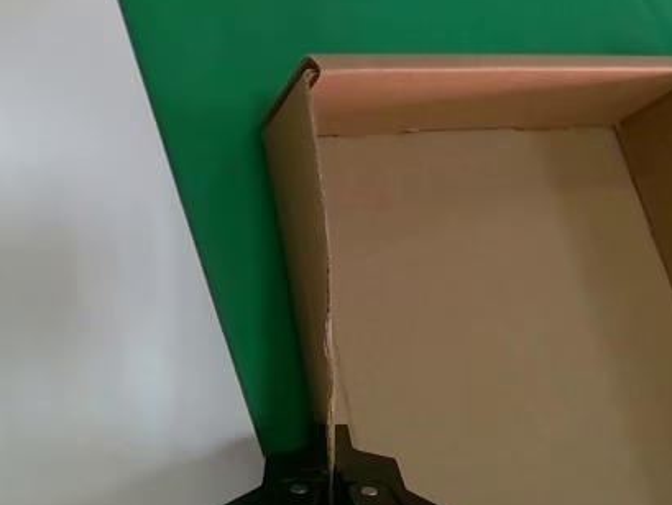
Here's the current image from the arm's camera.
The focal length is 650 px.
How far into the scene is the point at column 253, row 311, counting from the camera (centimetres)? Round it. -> 22 cm
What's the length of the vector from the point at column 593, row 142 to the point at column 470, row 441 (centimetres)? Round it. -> 15 cm
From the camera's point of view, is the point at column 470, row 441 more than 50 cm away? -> nope
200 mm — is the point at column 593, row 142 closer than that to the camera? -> nope
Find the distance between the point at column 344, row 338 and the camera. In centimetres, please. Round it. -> 22 cm
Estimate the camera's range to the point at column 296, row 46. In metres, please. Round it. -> 0.25 m
